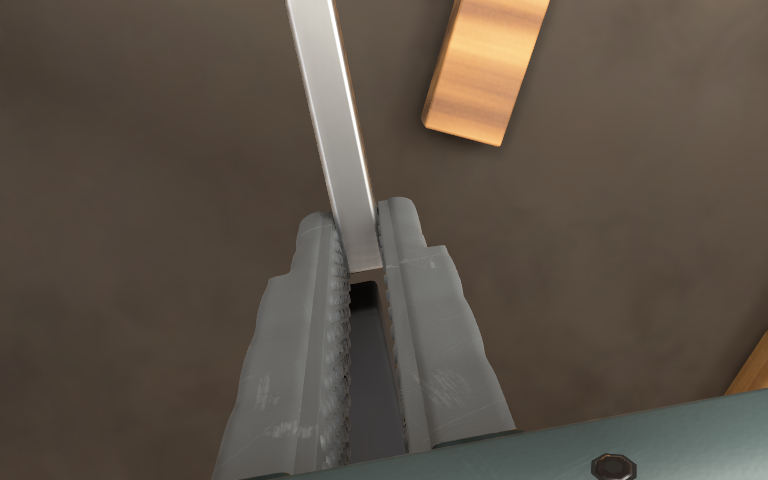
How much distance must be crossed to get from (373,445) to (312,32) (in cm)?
13.2

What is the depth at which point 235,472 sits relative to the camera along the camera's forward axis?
9.6cm

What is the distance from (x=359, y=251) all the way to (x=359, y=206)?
0.01 meters

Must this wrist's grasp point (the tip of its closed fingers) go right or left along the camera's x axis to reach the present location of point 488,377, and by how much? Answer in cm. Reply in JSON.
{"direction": "right", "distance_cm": 2.4}

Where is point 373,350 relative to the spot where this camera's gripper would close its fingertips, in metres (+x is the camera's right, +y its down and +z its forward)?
(0.004, 0.035, -0.005)

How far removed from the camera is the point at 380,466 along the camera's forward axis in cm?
7.6

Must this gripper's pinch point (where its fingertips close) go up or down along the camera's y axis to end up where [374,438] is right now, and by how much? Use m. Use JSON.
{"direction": "down", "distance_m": 0.066}

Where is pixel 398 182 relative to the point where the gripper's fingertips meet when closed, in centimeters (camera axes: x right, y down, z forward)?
(1.7, -3.8, 22.6)

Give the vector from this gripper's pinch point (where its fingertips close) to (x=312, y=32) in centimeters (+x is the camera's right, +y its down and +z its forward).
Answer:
(-1.2, -5.5, -3.6)

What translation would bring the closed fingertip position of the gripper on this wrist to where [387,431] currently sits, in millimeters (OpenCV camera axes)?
(8, 63, 6)

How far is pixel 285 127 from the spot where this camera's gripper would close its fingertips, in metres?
0.23

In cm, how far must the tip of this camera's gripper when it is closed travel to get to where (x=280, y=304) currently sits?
6.6

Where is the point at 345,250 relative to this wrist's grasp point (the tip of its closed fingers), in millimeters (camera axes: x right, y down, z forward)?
(-5, 3, -13)

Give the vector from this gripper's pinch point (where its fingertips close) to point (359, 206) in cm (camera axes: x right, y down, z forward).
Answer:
(0.0, -1.0, -1.8)

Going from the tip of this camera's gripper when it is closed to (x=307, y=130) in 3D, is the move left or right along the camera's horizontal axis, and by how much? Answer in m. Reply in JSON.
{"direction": "left", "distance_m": 0.043}

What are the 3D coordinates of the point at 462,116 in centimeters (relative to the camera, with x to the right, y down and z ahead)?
(4.8, -7.5, 39.4)

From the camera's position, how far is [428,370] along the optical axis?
111 millimetres

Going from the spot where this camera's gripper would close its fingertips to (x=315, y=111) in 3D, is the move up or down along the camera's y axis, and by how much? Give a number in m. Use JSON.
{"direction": "up", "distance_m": 0.036}

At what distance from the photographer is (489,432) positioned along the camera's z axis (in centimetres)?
9.4

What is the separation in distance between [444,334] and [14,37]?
1.254 ft
